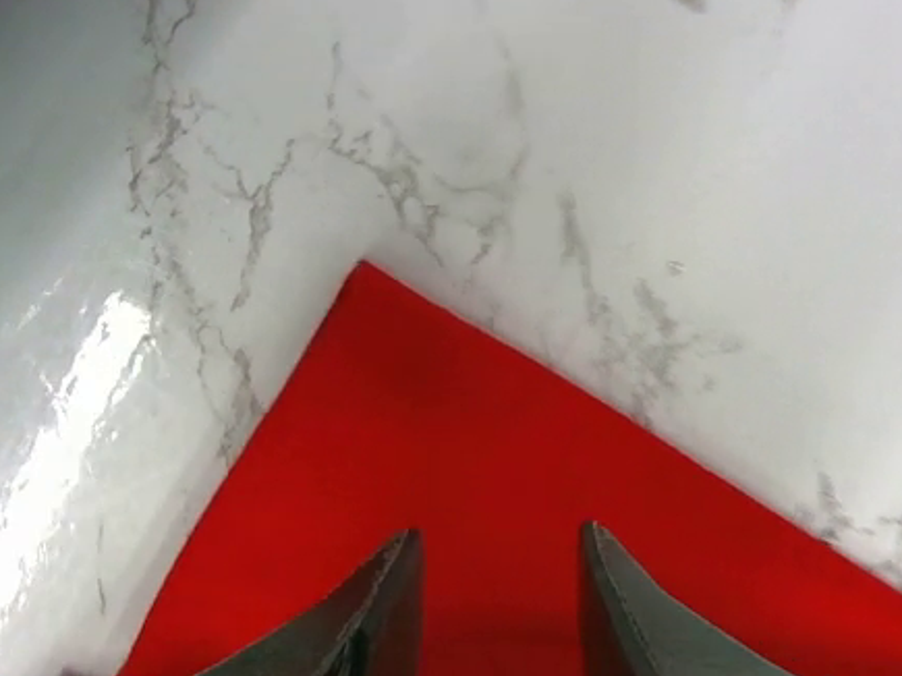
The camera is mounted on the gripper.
sideways offset the red cloth near (407, 419) vs gripper
A. right by 0.8 in
B. left by 0.8 in
Answer: B
